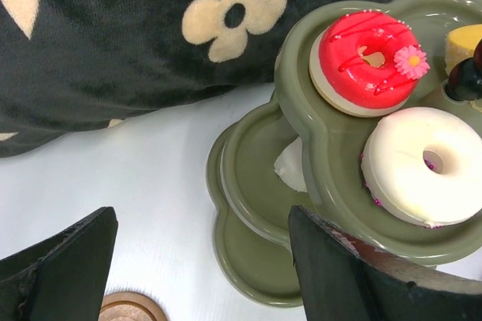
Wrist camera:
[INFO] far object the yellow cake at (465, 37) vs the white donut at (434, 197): yellow cake
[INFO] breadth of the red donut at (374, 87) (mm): 63
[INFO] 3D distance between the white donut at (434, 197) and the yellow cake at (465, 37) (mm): 118
